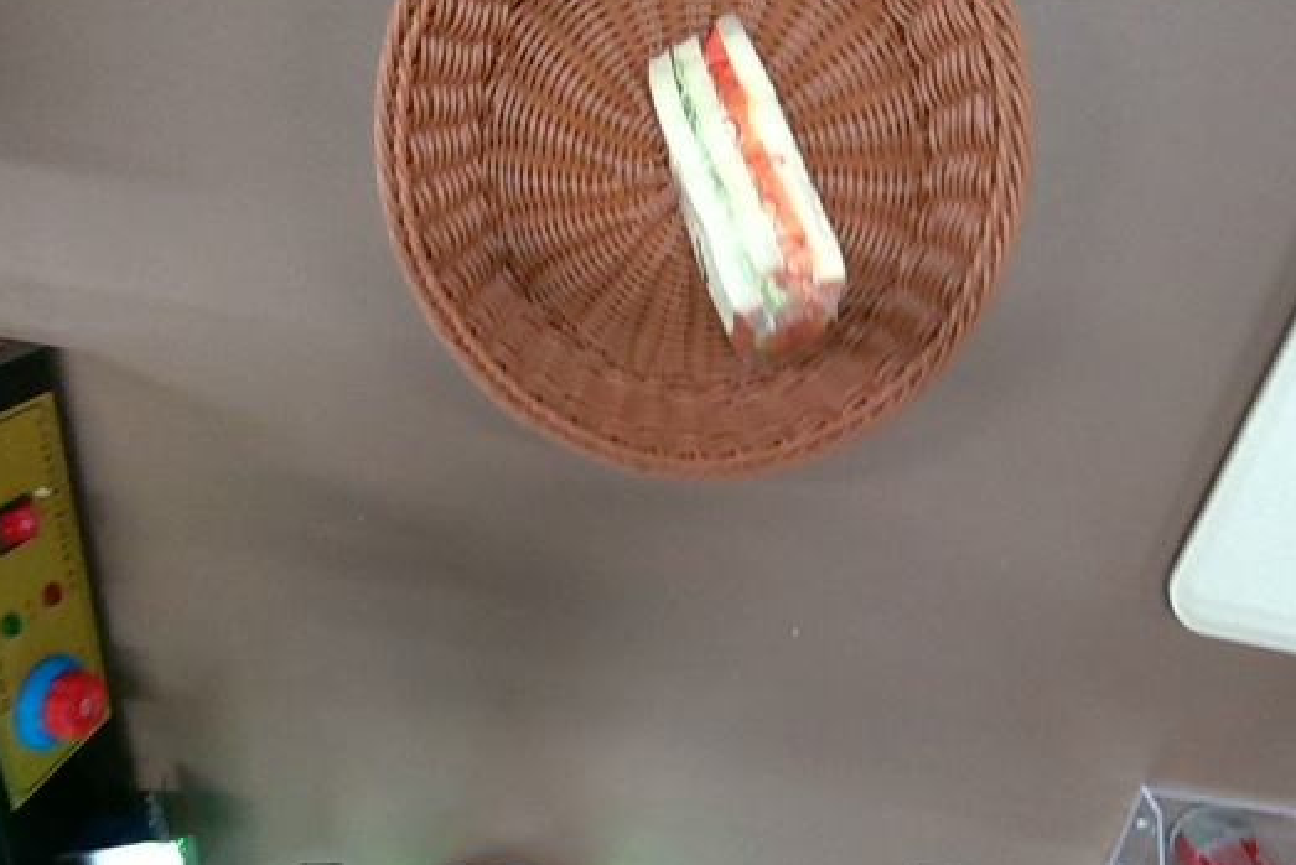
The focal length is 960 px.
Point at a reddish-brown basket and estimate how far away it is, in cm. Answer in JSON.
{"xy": [524, 177], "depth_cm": 47.7}
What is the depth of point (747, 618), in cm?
60.0
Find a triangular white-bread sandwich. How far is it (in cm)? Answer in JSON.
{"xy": [766, 249], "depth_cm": 38.5}
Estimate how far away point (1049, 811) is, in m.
0.659
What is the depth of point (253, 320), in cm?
52.9
